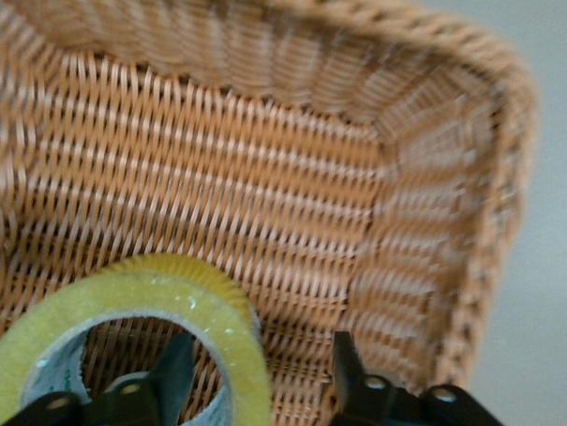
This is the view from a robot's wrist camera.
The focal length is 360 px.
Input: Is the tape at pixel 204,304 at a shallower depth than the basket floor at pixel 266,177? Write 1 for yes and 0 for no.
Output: 1
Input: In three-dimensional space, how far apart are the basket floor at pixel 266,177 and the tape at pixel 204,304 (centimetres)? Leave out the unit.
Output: 8.1
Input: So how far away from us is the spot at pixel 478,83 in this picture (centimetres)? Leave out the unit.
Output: 14.4
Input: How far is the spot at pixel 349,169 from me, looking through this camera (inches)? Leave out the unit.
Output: 8.0
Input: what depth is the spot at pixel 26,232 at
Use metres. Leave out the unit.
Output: 0.186
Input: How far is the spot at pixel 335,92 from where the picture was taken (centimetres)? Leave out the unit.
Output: 17.7
